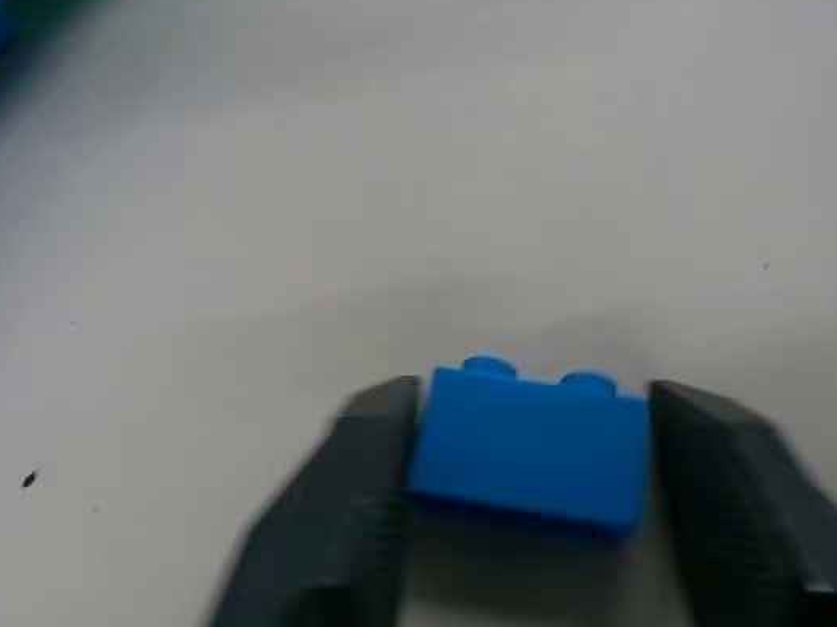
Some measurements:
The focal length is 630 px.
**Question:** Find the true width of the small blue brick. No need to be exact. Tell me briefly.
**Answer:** To grasp the small blue brick, the gripper must open about 2 cm.

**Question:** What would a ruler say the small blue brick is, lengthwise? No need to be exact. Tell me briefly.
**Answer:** Lengthwise, the small blue brick comes in at around 3 cm.

